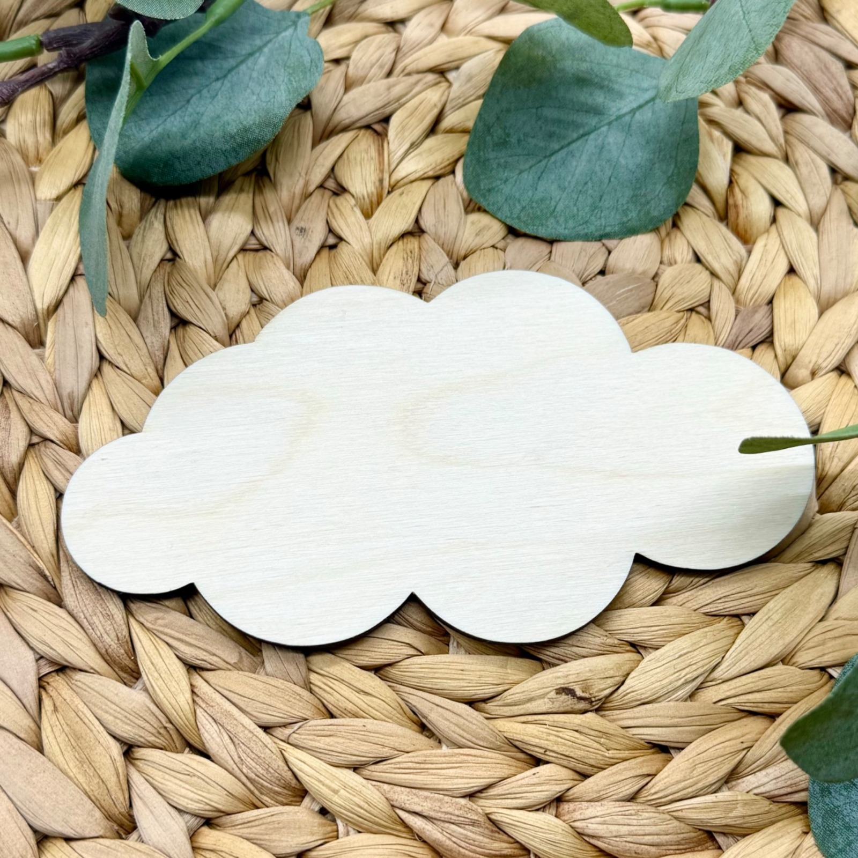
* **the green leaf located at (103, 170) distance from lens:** 11 in
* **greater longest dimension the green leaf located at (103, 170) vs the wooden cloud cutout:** The wooden cloud cutout
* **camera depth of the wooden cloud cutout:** 11 in
